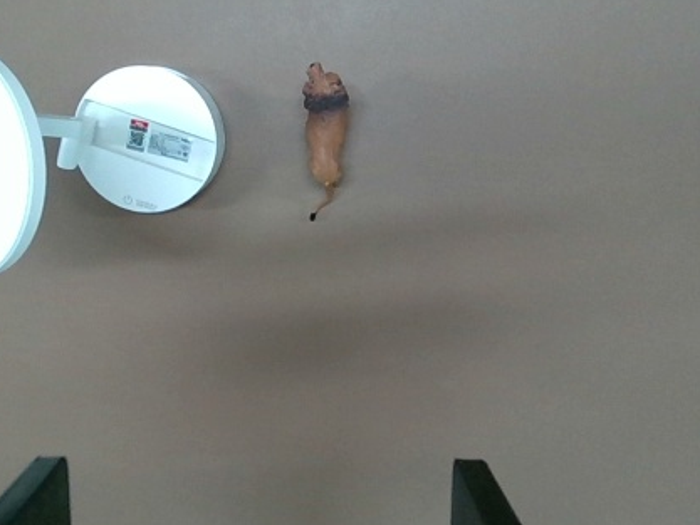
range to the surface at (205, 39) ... 0.517 m
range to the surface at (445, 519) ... 0.634 m
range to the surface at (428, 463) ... 0.618 m
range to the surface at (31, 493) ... 0.129 m
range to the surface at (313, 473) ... 0.622 m
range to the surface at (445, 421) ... 0.607 m
